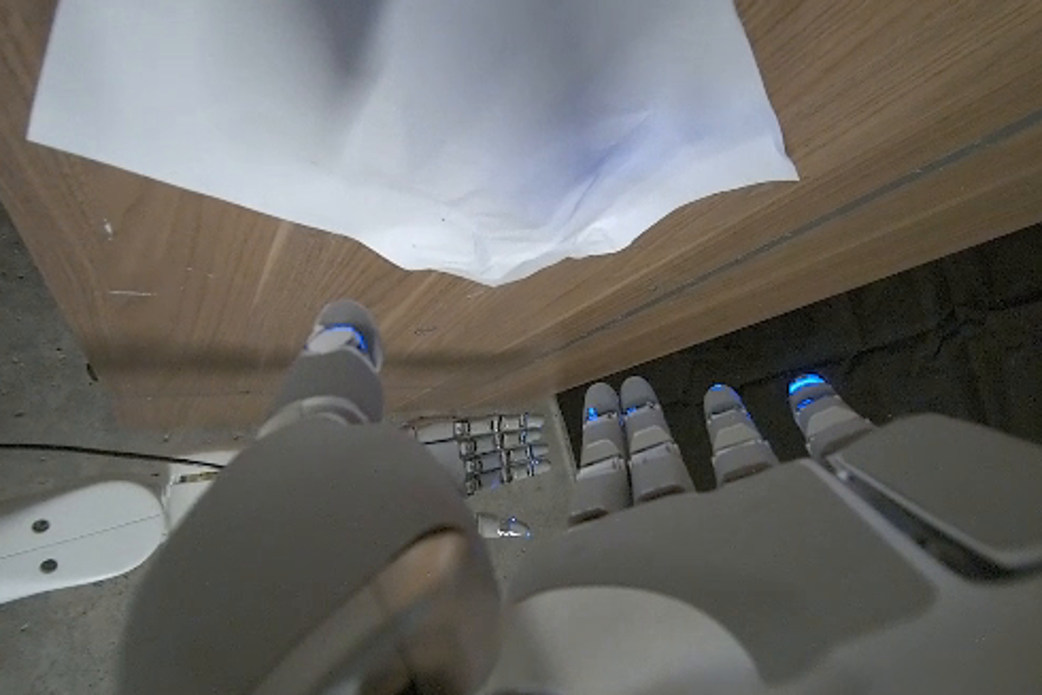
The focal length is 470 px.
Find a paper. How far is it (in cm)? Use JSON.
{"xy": [475, 117], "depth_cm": 20.3}
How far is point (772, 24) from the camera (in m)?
0.18
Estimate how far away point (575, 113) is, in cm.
21.0
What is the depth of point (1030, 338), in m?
0.53
